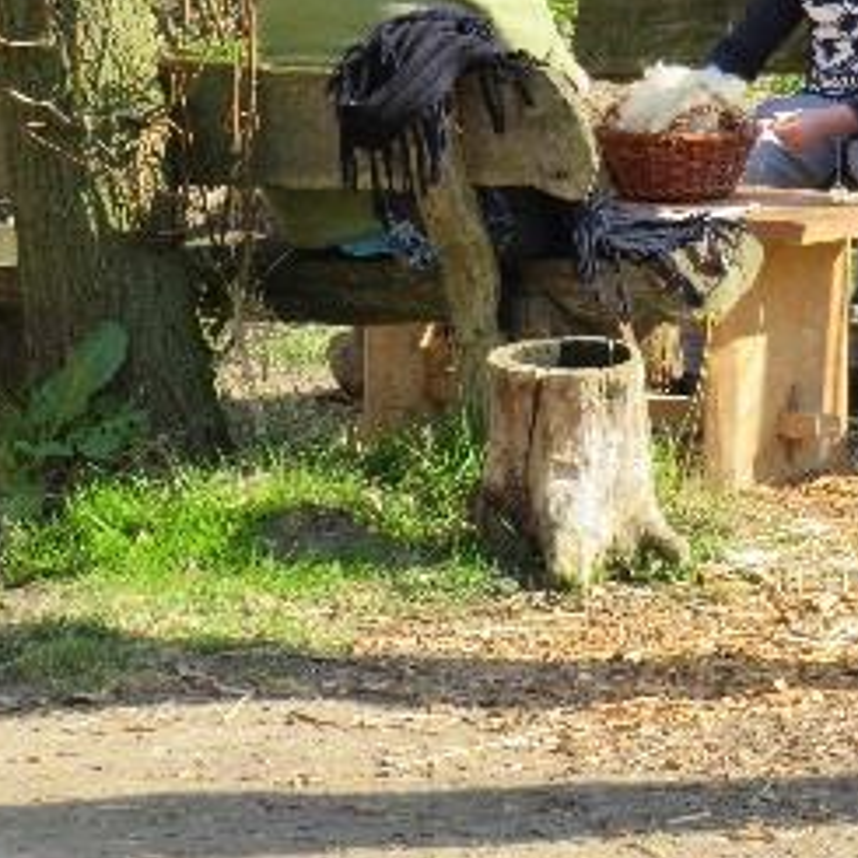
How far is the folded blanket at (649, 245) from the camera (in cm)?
1291.3
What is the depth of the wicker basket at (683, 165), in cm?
1317.1
